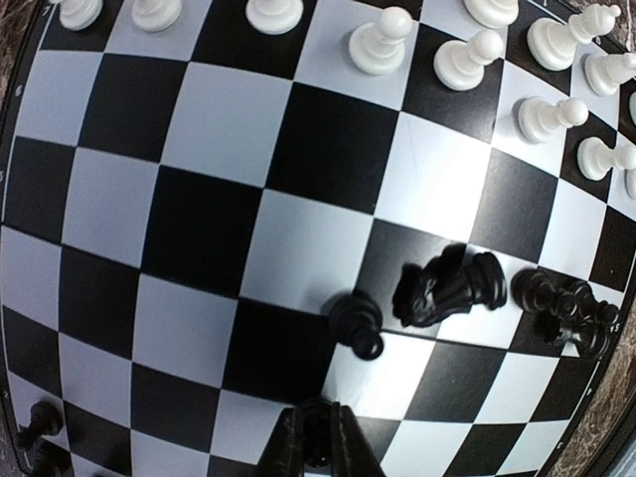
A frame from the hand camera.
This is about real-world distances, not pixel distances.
| pixel (468, 160) / pixel (122, 279) distance | 11 cm |
| pixel (370, 315) depth (from camera) | 9 cm |
| pixel (282, 150) depth from viewpoint | 9 cm |
| pixel (468, 160) distance from lens | 9 cm |
